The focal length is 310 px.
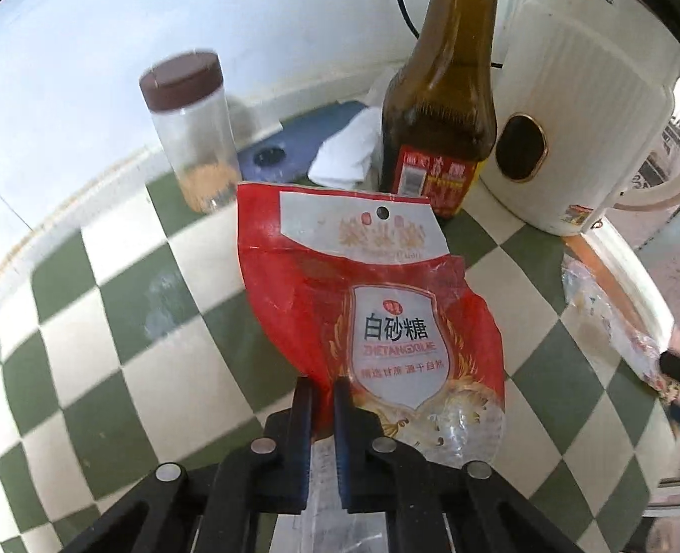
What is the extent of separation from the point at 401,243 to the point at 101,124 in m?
0.253

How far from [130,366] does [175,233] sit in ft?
0.346

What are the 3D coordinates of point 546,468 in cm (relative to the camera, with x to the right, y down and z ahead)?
(13.8, 11.9, 13.6)

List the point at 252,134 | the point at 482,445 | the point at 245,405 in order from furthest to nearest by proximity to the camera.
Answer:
the point at 252,134 → the point at 245,405 → the point at 482,445

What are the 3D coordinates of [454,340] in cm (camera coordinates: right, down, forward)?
(5.9, 3.2, 14.7)

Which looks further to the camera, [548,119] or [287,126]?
[287,126]

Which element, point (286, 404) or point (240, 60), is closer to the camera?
point (286, 404)

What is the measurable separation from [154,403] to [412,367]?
153 millimetres

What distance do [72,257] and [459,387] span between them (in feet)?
1.051

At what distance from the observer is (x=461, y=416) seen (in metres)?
0.132

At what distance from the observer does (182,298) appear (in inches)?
7.37

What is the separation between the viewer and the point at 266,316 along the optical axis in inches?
4.86

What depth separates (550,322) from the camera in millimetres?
188

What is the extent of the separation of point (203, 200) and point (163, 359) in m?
0.119

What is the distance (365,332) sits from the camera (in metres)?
0.131

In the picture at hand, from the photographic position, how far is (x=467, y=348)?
147mm

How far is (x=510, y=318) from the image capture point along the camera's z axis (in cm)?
18.8

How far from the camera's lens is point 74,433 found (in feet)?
0.446

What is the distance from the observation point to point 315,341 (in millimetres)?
120

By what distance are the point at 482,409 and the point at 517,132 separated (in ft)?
0.603

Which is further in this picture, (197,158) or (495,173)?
(495,173)

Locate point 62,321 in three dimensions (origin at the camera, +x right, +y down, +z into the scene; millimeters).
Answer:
(-227, 32, 174)

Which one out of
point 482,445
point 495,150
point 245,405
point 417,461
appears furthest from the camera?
point 495,150
